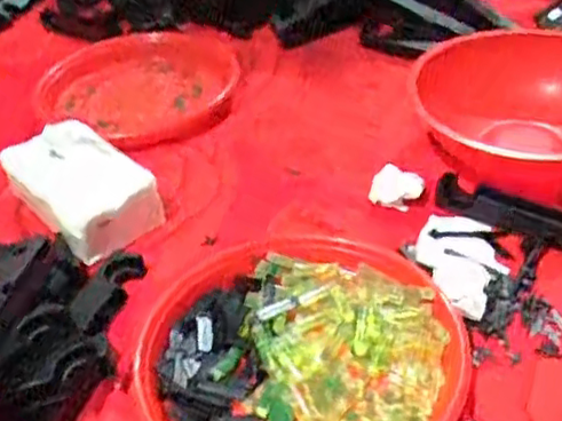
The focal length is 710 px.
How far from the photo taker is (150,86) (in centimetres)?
91.3

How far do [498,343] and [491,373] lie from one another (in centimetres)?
3.0

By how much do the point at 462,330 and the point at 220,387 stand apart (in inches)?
7.88

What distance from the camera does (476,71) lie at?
0.932 m

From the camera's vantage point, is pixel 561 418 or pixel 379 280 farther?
pixel 379 280

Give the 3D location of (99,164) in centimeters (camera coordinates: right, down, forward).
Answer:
(-18.3, -4.6, 71.7)

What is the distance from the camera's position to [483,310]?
0.598 m

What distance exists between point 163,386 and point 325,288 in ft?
0.526

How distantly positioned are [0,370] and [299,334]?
227mm

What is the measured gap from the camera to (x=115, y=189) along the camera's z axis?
69.6 centimetres

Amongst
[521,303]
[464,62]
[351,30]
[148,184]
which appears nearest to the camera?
[521,303]

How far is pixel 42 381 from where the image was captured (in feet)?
1.686

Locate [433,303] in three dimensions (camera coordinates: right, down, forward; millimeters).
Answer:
(127, 78, 590)

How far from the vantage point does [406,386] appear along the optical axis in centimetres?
53.9

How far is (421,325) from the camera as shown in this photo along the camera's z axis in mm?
576

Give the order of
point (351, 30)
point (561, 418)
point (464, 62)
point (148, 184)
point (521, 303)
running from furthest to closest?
point (351, 30)
point (464, 62)
point (148, 184)
point (521, 303)
point (561, 418)

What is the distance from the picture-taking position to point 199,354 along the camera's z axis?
575 mm

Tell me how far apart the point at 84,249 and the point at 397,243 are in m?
0.301

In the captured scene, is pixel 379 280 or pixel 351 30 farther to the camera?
pixel 351 30

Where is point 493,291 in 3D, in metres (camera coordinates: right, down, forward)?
(0.184, 0.070, 0.614)

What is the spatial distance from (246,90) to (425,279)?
383 millimetres

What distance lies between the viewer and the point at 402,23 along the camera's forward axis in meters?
0.949
